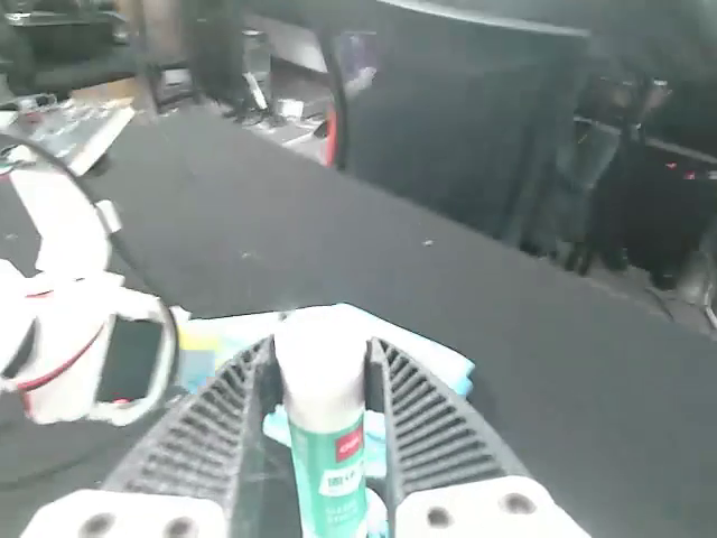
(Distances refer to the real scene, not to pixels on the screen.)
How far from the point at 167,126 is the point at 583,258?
3.188 ft

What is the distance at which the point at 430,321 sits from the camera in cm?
44.7

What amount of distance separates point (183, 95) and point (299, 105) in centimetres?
58.0

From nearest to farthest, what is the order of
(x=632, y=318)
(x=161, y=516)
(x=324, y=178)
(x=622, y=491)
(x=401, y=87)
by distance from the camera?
(x=161, y=516), (x=622, y=491), (x=632, y=318), (x=324, y=178), (x=401, y=87)

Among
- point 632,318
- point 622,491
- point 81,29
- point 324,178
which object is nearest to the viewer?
point 622,491

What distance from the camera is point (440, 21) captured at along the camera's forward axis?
766mm

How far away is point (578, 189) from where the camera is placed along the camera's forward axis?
3.285 ft

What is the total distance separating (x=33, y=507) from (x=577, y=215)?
1.01m

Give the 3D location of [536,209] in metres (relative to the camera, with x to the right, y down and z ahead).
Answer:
(0.340, -0.097, 0.937)

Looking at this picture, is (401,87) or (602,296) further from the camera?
(401,87)

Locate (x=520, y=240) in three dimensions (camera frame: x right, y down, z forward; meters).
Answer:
(0.320, -0.041, 0.965)

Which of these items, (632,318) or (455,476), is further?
(632,318)

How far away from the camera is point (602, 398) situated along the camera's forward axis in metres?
0.40

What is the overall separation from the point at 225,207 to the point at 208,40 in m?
2.14

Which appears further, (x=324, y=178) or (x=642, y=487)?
(x=324, y=178)

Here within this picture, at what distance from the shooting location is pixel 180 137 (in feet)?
2.17

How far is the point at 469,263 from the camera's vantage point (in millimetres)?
509

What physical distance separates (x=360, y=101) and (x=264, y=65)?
6.202 ft

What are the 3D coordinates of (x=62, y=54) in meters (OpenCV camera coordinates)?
(-1.013, -0.727, 1.787)

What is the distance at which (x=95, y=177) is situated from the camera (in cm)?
57.9

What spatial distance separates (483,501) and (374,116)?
90.6cm

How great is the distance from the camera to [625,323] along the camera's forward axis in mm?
461

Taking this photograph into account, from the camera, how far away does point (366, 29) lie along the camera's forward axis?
2.740 feet
